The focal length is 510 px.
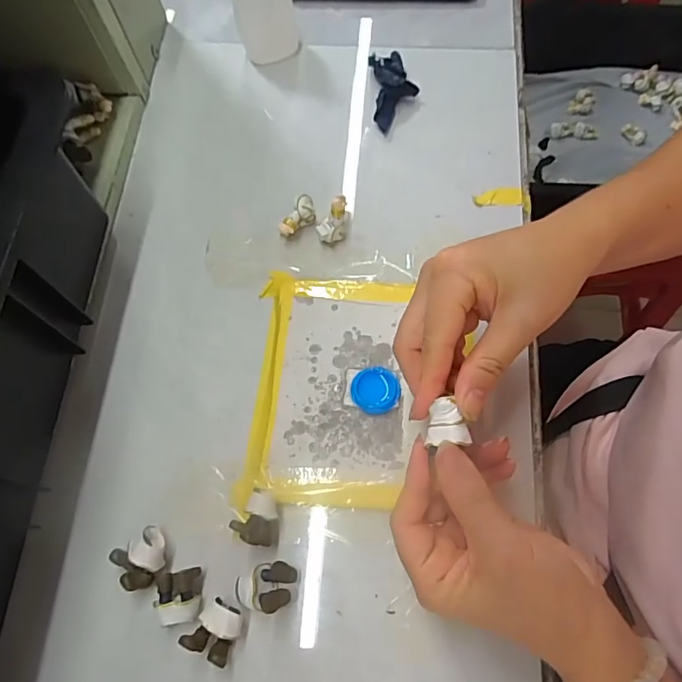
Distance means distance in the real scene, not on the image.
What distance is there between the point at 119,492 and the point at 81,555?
0.039 metres

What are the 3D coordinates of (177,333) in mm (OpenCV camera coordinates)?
(-106, -4, 341)

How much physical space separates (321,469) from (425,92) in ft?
1.017

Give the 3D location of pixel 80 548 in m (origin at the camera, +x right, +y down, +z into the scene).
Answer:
(-0.150, 0.120, 0.292)

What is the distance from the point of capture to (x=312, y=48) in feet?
1.484

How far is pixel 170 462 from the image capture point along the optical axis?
30.4 centimetres

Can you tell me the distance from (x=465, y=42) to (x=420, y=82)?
0.063 metres

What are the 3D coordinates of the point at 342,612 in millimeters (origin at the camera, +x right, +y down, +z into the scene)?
(1, 147, 260)

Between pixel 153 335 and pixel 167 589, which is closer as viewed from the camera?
pixel 167 589

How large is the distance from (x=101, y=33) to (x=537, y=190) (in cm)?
41.6

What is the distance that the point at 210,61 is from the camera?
455 mm

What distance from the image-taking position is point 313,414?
308mm

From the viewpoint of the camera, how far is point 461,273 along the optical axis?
23.5 cm

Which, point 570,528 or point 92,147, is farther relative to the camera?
point 92,147

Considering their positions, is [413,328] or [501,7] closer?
[413,328]

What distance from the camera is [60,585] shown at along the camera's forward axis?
284 millimetres

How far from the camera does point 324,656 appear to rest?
0.821 ft

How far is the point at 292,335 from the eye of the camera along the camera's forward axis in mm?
333

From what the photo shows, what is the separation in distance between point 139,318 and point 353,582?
0.220m

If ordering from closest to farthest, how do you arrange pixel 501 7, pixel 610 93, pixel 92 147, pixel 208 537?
pixel 208 537
pixel 92 147
pixel 501 7
pixel 610 93

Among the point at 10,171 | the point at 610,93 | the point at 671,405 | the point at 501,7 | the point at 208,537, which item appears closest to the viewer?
the point at 671,405

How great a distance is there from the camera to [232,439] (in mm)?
305

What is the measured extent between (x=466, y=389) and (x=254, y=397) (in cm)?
13.9
